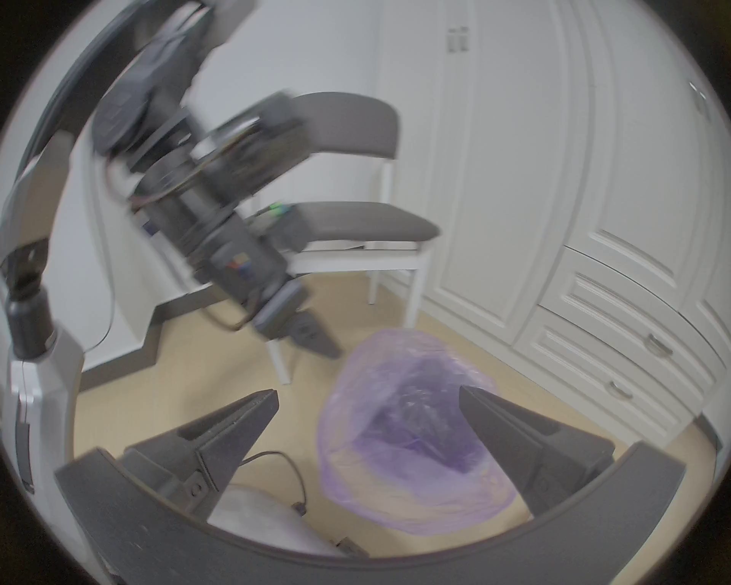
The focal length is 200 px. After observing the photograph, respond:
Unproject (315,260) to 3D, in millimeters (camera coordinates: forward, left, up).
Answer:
(348, 90, 60)

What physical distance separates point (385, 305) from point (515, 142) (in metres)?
0.761

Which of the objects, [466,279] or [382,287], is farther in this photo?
[382,287]

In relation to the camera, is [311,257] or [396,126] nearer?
[311,257]

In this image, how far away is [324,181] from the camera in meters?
0.916

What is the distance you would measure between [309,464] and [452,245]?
759 millimetres

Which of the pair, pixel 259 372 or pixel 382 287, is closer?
pixel 259 372

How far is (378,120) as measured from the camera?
502 millimetres

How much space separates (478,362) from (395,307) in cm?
41.2

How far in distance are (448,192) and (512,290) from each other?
37.4 centimetres

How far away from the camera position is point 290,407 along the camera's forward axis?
1.536 ft

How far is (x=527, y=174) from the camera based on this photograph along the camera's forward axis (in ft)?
1.241

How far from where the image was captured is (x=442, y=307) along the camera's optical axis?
0.765m

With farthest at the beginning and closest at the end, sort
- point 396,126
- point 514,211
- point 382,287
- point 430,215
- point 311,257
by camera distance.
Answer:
point 382,287 > point 430,215 > point 396,126 > point 514,211 > point 311,257

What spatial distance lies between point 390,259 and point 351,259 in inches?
3.04

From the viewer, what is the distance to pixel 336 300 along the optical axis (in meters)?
0.903

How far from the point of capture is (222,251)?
5.07 inches

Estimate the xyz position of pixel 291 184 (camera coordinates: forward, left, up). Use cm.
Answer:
(82.2, 34.8, 51.2)

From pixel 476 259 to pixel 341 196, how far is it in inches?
30.76

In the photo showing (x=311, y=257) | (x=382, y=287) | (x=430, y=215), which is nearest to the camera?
(x=311, y=257)

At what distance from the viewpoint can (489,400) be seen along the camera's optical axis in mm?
68

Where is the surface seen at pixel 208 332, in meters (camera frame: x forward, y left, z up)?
(0.670, 0.641, -0.159)

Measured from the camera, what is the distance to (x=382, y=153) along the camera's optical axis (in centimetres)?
56.4
